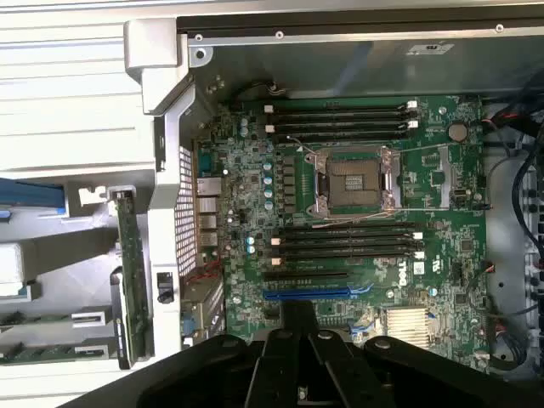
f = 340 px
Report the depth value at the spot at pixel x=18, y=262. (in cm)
23.3 cm
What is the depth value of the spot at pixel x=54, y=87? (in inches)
14.9 in
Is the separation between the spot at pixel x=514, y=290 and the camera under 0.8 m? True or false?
true
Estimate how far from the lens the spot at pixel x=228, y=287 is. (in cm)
36.1 cm
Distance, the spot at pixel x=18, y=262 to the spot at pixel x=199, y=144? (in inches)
7.3 in
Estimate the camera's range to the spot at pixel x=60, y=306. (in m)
0.372 m
